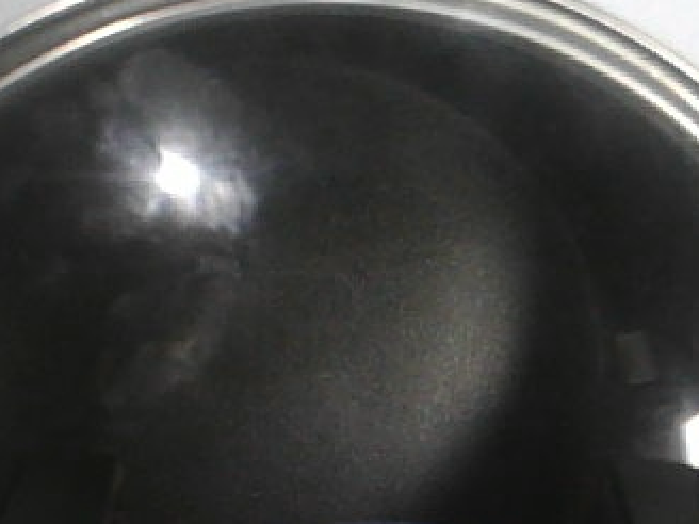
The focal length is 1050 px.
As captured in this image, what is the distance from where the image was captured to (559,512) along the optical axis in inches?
8.61

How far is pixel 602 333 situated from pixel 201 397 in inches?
3.29

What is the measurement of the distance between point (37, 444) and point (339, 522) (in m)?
0.07

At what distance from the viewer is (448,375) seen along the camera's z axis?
0.22m

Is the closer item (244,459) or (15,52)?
(15,52)

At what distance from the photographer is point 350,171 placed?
0.692ft

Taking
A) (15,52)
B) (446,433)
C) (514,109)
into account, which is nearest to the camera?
(15,52)

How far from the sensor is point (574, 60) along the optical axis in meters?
0.18

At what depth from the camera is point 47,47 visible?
177 mm

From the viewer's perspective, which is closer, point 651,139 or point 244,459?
point 651,139

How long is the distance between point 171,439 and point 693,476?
12.9 cm

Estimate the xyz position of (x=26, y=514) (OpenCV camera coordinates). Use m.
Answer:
(-0.031, 0.024, 0.100)

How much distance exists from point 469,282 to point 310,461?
2.00 inches

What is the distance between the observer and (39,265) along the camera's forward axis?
0.675 ft

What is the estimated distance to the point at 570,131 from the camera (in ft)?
0.65

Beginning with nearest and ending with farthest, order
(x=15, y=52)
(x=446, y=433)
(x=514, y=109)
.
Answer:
(x=15, y=52)
(x=514, y=109)
(x=446, y=433)

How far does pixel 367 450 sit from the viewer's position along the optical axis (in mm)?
223

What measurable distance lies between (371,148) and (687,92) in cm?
6.0

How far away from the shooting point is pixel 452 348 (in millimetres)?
223

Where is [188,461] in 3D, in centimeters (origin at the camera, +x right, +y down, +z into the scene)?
(-3.3, 4.1, 21.7)

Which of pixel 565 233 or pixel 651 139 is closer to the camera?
pixel 651 139

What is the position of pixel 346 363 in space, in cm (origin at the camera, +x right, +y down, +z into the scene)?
(-0.1, 2.1, 22.0)

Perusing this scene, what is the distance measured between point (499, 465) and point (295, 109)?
0.09m
